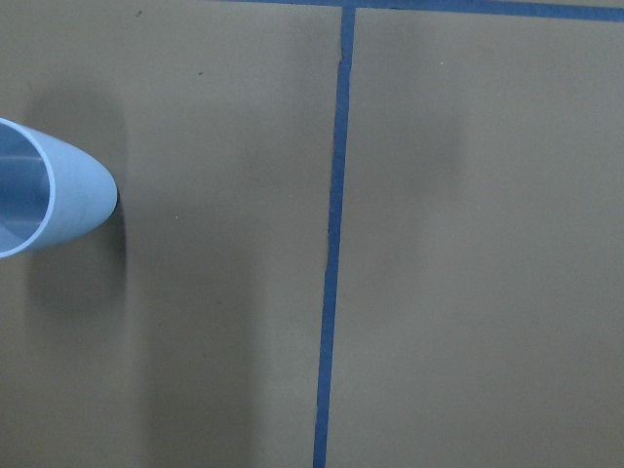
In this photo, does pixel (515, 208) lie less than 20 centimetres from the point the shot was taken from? No
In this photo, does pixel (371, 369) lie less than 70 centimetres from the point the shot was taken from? Yes
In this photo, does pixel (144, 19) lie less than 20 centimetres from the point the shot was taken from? No
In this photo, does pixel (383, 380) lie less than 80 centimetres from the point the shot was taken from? Yes
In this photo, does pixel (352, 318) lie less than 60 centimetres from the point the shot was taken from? Yes
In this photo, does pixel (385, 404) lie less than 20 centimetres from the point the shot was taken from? No
